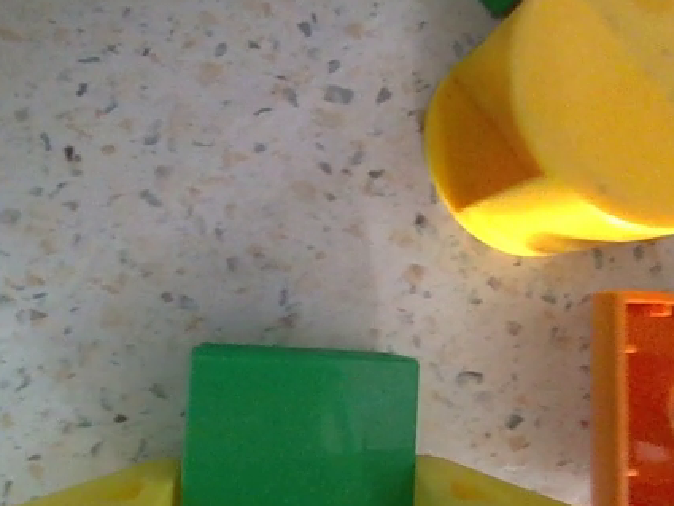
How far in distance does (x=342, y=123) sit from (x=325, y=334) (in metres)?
0.035

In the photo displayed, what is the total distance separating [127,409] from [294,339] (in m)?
0.028

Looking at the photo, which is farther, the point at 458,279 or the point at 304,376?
the point at 458,279

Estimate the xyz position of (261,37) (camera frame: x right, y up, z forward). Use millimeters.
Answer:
(-13, 36, 103)

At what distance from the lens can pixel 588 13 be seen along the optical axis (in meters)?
0.079

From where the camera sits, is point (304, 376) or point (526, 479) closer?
point (304, 376)

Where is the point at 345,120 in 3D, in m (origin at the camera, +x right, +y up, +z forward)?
(0.001, 0.022, 0.104)

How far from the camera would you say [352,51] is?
0.347 ft

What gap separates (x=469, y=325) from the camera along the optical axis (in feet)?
0.346

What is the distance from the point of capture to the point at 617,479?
0.289ft

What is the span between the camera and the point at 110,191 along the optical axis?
9.5 centimetres

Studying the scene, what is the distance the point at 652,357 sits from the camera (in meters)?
0.100

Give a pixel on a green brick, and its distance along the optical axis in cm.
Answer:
(294, 441), 8.1 cm

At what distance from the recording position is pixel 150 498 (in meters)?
0.074

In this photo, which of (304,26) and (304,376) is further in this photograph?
(304,26)

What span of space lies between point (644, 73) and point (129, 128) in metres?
0.073

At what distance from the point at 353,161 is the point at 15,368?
0.063 metres

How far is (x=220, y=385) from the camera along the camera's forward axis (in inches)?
3.17
